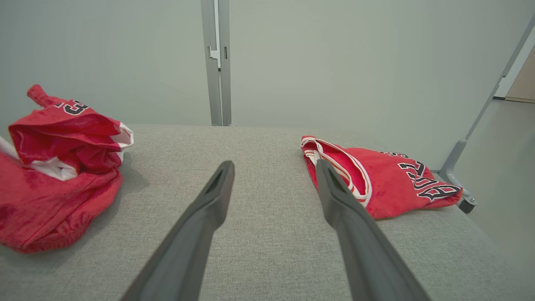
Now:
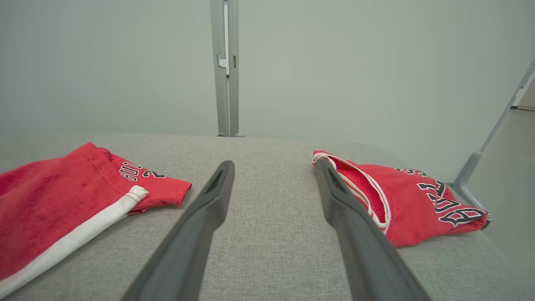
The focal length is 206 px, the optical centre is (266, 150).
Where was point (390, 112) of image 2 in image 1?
[378, 101]
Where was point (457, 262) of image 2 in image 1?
[433, 232]
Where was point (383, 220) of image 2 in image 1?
[363, 193]
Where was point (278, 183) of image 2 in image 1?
[269, 166]
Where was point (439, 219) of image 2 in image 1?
[418, 194]
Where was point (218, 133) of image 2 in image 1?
[211, 122]
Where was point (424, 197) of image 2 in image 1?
[403, 175]
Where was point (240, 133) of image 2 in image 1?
[232, 121]
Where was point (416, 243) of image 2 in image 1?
[394, 215]
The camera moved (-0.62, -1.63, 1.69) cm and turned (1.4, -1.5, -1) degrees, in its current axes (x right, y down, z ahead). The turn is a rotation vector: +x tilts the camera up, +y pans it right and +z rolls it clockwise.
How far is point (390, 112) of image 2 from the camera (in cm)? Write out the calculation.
Match in image 1: (378, 101)
Lens distortion: small
With the camera's turn undone = (378, 101) rotated by (-1.4, 1.5, 1) degrees = (385, 108)
Shift in x = 385 - 390 = -5 px, too small to triangulate
Estimated depth ≈ 71.5 cm
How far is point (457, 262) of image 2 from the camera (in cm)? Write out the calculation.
Match in image 1: (433, 232)
Lens distortion: too large to triangulate
Estimated depth ≈ 22.5 cm
